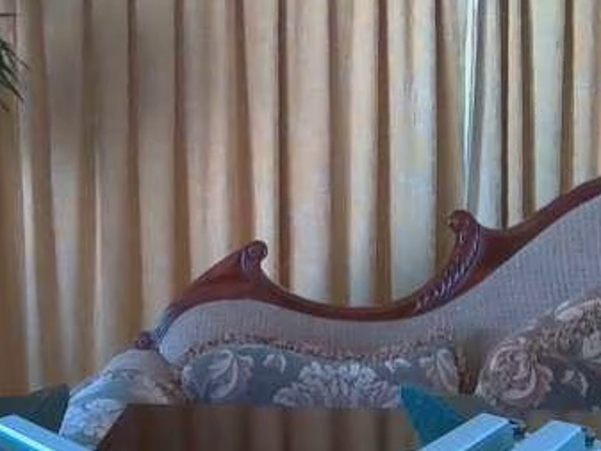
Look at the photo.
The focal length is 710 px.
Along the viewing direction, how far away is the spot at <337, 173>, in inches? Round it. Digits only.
99

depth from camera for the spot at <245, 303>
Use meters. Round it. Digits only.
1.94

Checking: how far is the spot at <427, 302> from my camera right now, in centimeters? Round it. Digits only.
198

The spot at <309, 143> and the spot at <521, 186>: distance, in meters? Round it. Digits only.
0.74

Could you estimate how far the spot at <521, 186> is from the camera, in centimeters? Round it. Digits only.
255

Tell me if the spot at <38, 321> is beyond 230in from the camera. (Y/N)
N

